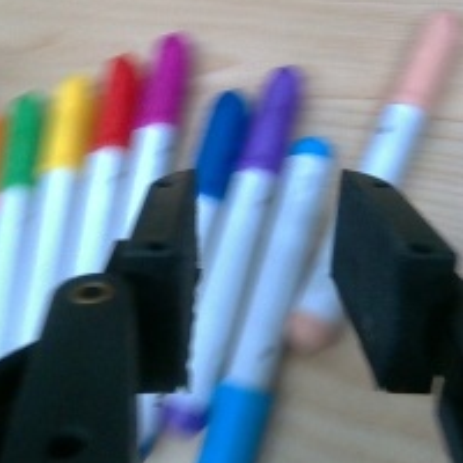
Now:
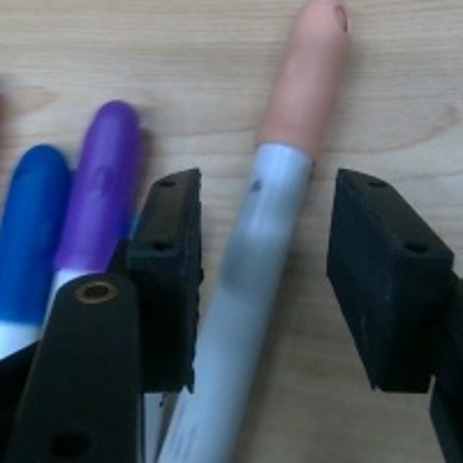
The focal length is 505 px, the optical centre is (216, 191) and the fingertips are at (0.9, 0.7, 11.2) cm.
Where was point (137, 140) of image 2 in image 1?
[296, 97]
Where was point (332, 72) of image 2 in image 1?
[443, 66]
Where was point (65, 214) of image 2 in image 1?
[242, 140]
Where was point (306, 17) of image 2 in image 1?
[428, 25]
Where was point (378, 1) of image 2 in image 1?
out of view
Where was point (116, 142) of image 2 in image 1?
[287, 94]
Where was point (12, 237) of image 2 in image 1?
[209, 150]
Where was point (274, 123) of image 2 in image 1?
[397, 96]
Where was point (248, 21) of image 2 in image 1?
[384, 24]
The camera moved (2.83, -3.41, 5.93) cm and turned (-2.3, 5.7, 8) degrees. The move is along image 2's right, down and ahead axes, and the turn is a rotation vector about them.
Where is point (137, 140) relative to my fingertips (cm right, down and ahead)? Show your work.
In image 1: (296, 97)
Lens distortion: small
Without the rotation = (296, 97) rotated by (2.3, -5.7, -8) degrees = (231, 70)
Shift in x = 231 - 137 = 94 px
Pixels from centre = 231 - 216 = 15 px
Depth = (focal length × move right - pixels from centre × move ahead) / shift = (505 × 2.83 - 15 × 5.93) / 94 = (1429.15 - 88.95) / 94 = 1340.2 / 94 = 14.3 cm
Right of the camera = (x - centre x) × depth / focal length = (137 - 216) × 14.3 / 505 = -2.2 cm
Down from the camera = (y - centre y) × depth / focal length = (140 - 191) × 14.3 / 505 = -1.4 cm
From the fingertips = (right, down, depth) - fingertips = (-2.2, -1.4, 14.3) - (0.9, 0.7, 11.2) = (-3.1, -2.1, 3.1) cm
If I closed now, would that point be between the fingertips? no
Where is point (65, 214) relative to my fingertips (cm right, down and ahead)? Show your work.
In image 1: (242, 140)
Lens distortion: small
Without the rotation = (242, 140) rotated by (2.3, -5.7, -8) degrees = (183, 120)
Shift in x = 183 - 65 = 118 px
Pixels from centre = 183 - 216 = -33 px
Depth = (focal length × move right - pixels from centre × move ahead) / shift = (505 × 2.83 - (-33) × 5.93) / 118 = (1429.15 - (-195.69)) / 118 = 1624.84 / 118 = 13.8 cm
Right of the camera = (x - centre x) × depth / focal length = (65 - 216) × 13.8 / 505 = -4.1 cm
Down from the camera = (y - centre y) × depth / focal length = (214 - 191) × 13.8 / 505 = 0.6 cm
From the fingertips = (right, down, depth) - fingertips = (-4.1, 0.6, 13.8) - (0.9, 0.7, 11.2) = (-5.0, -0.1, 2.6) cm
If I closed now, would that point be between the fingertips? no
